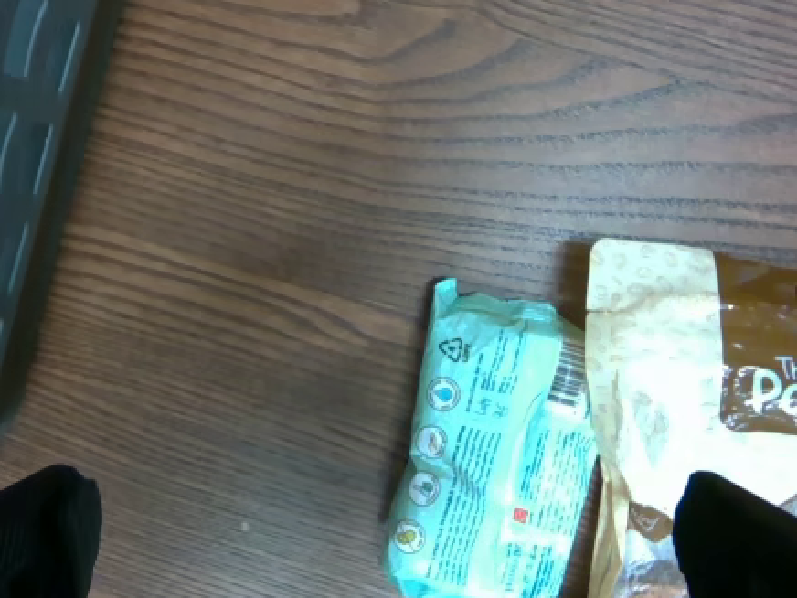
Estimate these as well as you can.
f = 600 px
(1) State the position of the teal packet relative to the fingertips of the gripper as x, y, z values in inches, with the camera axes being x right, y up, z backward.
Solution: [1.7, -1.7, -5.2]
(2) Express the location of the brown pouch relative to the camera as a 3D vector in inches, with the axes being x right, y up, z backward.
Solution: [5.2, -1.1, -7.8]
